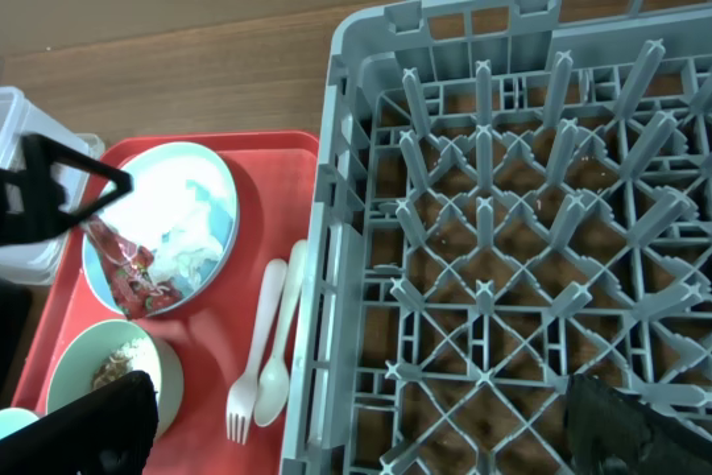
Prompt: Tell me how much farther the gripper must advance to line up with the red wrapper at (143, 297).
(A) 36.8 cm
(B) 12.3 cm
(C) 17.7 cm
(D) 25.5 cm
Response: (D) 25.5 cm

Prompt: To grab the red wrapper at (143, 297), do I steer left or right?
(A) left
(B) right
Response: (A) left

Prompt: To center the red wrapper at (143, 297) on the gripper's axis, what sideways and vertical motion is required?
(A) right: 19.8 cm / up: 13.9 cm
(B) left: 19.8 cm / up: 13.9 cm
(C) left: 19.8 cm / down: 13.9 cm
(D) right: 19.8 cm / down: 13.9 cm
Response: (C) left: 19.8 cm / down: 13.9 cm

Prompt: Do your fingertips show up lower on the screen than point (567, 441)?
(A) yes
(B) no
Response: (B) no

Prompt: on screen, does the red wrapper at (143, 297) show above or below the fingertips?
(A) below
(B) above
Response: (B) above

